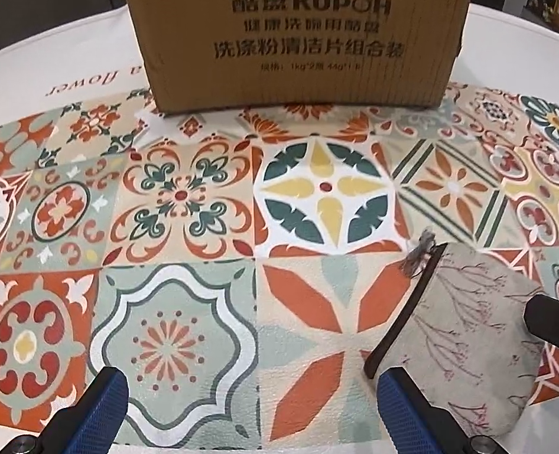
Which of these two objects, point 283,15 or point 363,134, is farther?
point 363,134

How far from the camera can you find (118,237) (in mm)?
207

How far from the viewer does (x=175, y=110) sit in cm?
26.6

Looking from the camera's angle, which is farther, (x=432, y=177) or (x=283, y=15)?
(x=432, y=177)

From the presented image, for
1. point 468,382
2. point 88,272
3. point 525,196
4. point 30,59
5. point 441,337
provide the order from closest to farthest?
point 468,382 → point 441,337 → point 88,272 → point 525,196 → point 30,59

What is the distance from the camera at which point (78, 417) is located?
0.075 m

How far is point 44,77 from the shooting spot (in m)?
0.352

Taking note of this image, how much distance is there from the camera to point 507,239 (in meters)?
0.205

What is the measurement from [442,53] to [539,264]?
16.3cm

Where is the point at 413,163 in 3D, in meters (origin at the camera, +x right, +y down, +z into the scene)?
(0.094, -0.046, 0.240)

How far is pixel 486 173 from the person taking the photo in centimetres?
23.9

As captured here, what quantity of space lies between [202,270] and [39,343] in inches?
4.18

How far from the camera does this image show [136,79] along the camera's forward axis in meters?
0.317

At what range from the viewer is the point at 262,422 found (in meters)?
0.147

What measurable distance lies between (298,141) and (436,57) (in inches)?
4.97

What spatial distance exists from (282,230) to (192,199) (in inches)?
2.39

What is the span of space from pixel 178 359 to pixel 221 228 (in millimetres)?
80

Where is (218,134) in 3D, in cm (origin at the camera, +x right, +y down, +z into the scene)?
(-4.4, -6.8, 25.8)

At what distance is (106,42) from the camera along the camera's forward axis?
388mm

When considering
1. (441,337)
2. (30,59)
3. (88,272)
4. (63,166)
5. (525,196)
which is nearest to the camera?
(441,337)

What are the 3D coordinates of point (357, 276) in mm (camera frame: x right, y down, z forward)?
(42, 26, 190)

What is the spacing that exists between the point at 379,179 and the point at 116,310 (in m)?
0.179

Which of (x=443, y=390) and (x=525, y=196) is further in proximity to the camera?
(x=525, y=196)
